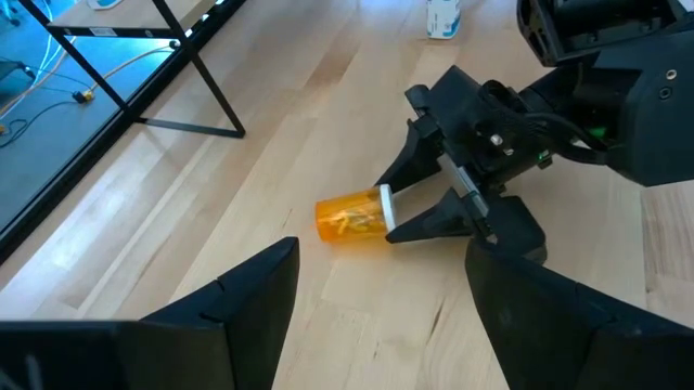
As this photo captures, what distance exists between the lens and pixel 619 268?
0.869ft

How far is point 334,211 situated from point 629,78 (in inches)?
8.59

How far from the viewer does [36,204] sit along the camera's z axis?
16.82 inches

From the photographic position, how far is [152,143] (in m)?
0.478

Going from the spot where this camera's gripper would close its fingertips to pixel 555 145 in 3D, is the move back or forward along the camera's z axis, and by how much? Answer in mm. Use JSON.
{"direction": "forward", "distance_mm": 115}

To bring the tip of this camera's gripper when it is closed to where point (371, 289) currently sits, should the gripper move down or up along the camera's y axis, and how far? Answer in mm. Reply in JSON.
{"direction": "down", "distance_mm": 58}

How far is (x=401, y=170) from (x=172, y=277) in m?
0.247

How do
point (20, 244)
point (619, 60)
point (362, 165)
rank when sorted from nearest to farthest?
point (619, 60), point (362, 165), point (20, 244)

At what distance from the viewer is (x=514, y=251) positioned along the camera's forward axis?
0.223 m

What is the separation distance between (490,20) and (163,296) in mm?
526

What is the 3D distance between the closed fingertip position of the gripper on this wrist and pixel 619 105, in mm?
167

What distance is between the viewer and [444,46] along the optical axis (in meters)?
0.467

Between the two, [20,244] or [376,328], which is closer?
[376,328]

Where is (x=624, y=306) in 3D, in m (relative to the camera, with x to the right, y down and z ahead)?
(0.050, 0.020, 0.064)

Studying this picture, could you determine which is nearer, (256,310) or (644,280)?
(256,310)

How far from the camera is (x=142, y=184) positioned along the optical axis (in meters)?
0.434

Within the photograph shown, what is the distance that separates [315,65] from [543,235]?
393 mm

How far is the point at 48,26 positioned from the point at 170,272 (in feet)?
1.056

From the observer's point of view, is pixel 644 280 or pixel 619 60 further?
pixel 644 280

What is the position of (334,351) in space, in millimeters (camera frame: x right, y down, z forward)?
(-12, 120, 274)

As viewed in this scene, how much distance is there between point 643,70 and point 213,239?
1.188 ft

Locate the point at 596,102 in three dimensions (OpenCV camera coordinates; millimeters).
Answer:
(141, -55, 198)

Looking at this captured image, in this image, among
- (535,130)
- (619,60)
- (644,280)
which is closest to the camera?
(619,60)

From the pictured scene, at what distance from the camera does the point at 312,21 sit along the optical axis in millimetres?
578

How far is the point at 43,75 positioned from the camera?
270.9 cm

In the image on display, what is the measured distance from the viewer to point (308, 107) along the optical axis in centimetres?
45.2

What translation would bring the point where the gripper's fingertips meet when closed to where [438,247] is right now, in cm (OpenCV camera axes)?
(6.7, 2.4, 19.6)
